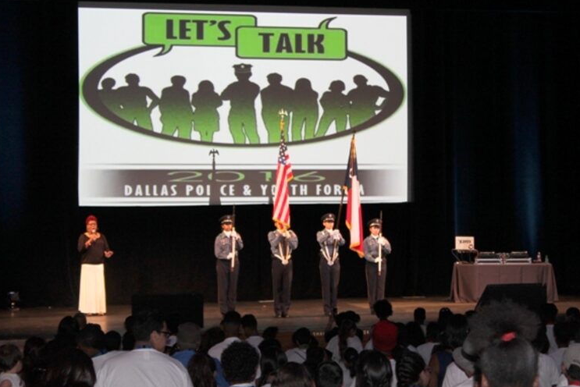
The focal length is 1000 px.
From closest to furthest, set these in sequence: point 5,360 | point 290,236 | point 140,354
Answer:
point 140,354 → point 5,360 → point 290,236

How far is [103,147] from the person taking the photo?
1489 cm

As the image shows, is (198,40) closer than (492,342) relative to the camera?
No

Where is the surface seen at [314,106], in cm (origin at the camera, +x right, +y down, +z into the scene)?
(39, -135, 1557)

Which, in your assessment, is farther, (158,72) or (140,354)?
(158,72)

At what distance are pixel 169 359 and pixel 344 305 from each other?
10.6 meters

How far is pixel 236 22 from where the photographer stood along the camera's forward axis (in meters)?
15.3

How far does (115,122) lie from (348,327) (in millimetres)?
8387

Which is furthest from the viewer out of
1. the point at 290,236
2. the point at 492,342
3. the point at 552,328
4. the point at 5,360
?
the point at 290,236

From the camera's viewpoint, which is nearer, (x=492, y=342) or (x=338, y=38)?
(x=492, y=342)

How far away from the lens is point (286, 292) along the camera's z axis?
13841 millimetres

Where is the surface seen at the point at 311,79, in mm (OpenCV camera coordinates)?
(325, -1766, 15507)

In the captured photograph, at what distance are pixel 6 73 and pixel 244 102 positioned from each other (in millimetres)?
3625

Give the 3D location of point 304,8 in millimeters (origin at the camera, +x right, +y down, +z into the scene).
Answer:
(216, -2849, 15431)

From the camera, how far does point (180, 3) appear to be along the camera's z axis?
49.5 ft

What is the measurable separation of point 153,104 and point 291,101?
212cm

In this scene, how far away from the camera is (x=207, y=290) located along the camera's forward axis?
52.1ft

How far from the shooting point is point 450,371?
18.2 ft

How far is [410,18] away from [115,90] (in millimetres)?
4798

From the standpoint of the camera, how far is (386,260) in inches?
595

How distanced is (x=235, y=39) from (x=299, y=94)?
1297mm

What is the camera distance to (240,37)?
50.2 feet

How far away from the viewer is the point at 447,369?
5.59 metres
